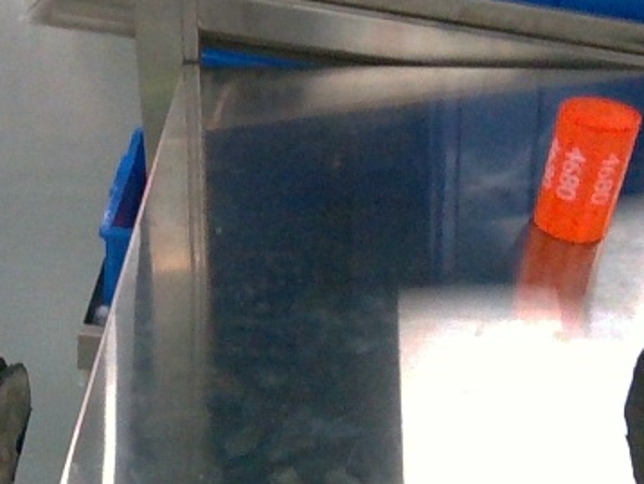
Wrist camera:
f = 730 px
Ranking the capacitor seen at <585, 168> and the spot at pixel <491, 9> by depth, the farther comes out as the spot at pixel <491, 9>.
Between the spot at pixel <643, 53> and the capacitor seen at <585, 168>, the distance is 0.47 m.
Going straight from the spot at pixel <330, 376> to the spot at pixel <231, 366> covers 0.05 m.
Measured in 3D, the distance from the spot at pixel <89, 4> to the spot at pixel <491, 9> is 0.44 m.
In camera coordinates, the spot at pixel <330, 376> has a depth of 0.36 m.
The range from the camera to the spot at pixel <643, 53> is 0.84 m.
For the spot at pixel <89, 4> versus the spot at pixel <231, 366>, the deeper object is the spot at pixel <89, 4>.
From the spot at pixel <598, 179> to the spot at pixel <438, 353> it is 0.16 m.
